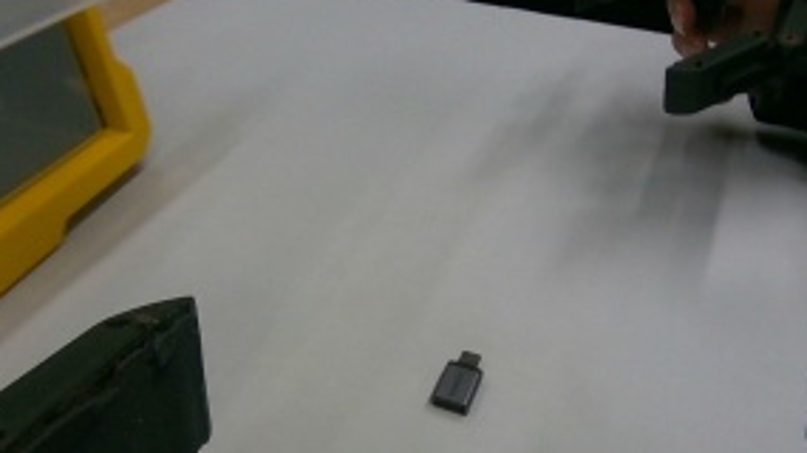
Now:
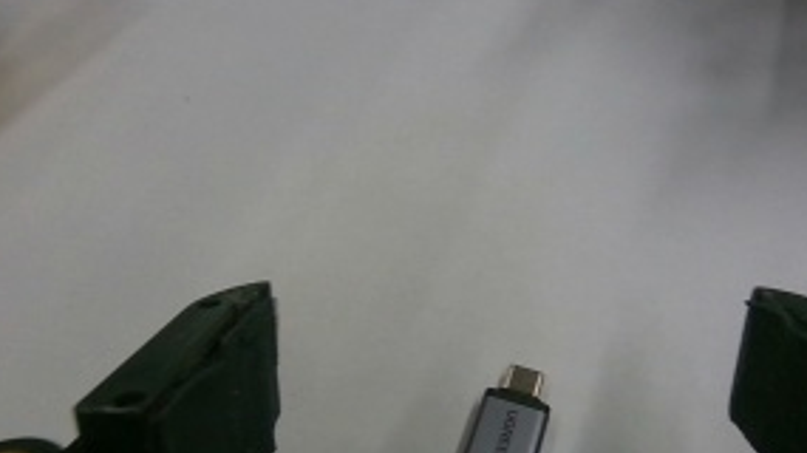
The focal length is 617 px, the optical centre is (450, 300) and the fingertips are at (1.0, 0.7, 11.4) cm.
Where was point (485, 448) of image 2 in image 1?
[445, 389]
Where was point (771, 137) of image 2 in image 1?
[633, 230]
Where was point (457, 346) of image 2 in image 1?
[432, 342]
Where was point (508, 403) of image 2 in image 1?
[459, 368]
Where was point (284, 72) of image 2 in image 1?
[335, 179]
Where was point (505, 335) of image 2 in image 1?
[461, 336]
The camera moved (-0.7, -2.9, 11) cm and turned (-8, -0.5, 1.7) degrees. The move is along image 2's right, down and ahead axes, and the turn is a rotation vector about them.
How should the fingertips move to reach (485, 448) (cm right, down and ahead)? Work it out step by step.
In image 1: (445, 389)
Lens distortion: small
Corrected for the turn = (445, 389) rotated by (8, 0.5, -1.7) degrees = (452, 302)
Disparity in y = 302 - 448 = -146 px
Pixels from centre = 302 - 300 = 2 px
Depth = (focal length * move down - pixels from centre * move ahead) / disparity = (617 * (-2.9) - 2 * 11) / (-146) = (-1789.3 - 22) / (-146) = -1811.3 / (-146) = 12.4 cm
Right of the camera = (x - centre x) * depth / focal length = (485 - 450) * 12.4 / 617 = 0.7 cm
Down from the camera = (y - centre y) * depth / focal length = (448 - 300) * 12.4 / 617 = 3.0 cm
Offset = (right, down, depth) - fingertips = (0.7, 3.0, 12.4) - (1.0, 0.7, 11.4) = (-0.3, 2.3, 1.0) cm
If I closed now, would that point be between the fingertips? no
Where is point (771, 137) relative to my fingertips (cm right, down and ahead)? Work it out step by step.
In image 1: (633, 230)
Lens distortion: small
Corrected for the turn = (633, 230) rotated by (8, 0.5, -1.7) degrees = (640, 135)
Disparity in x = 640 - 771 = -131 px
Pixels from centre = 640 - 450 = 190 px
Depth = (focal length * move right - pixels from centre * move ahead) / disparity = (617 * (-0.7) - 190 * 11) / (-131) = (-431.9 - 2090) / (-131) = -2521.9 / (-131) = 19.3 cm
Right of the camera = (x - centre x) * depth / focal length = (771 - 450) * 19.3 / 617 = 10.0 cm
Down from the camera = (y - centre y) * depth / focal length = (137 - 300) * 19.3 / 617 = -5.1 cm
Offset = (right, down, depth) - fingertips = (10.0, -5.1, 19.3) - (1.0, 0.7, 11.4) = (9.0, -5.8, 7.9) cm
If I closed now, would that point be between the fingertips? no
